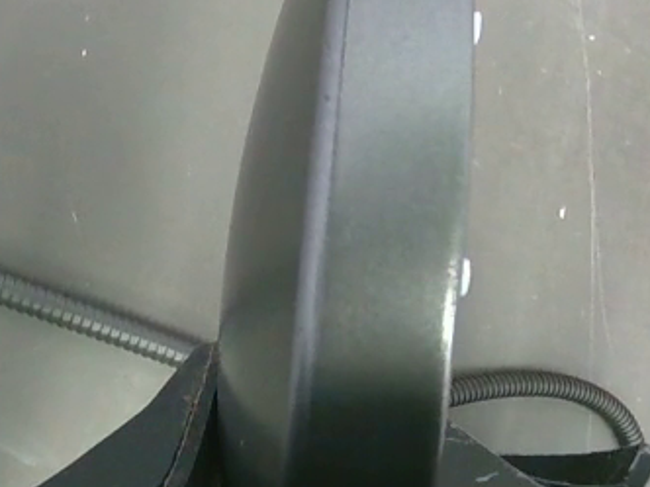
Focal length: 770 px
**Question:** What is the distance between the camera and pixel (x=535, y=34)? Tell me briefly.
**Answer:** The range from the camera to pixel (x=535, y=34) is 43.6 centimetres.

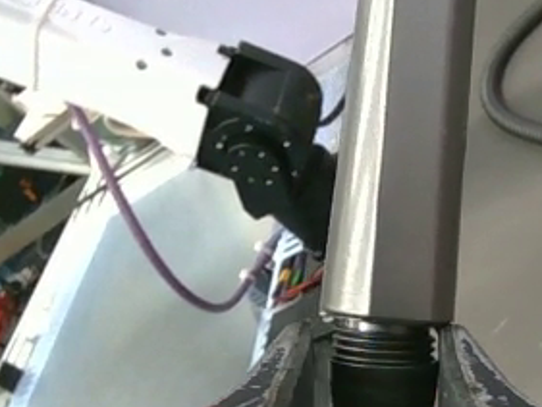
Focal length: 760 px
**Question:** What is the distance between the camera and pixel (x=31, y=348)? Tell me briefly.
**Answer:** The range from the camera to pixel (x=31, y=348) is 92.7 centimetres.

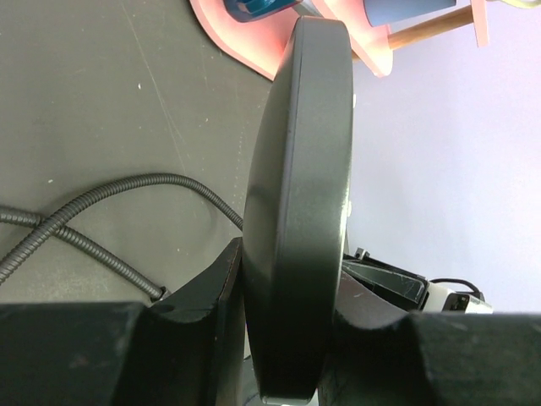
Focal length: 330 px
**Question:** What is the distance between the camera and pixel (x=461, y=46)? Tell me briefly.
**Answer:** The range from the camera to pixel (x=461, y=46) is 74.8 centimetres.

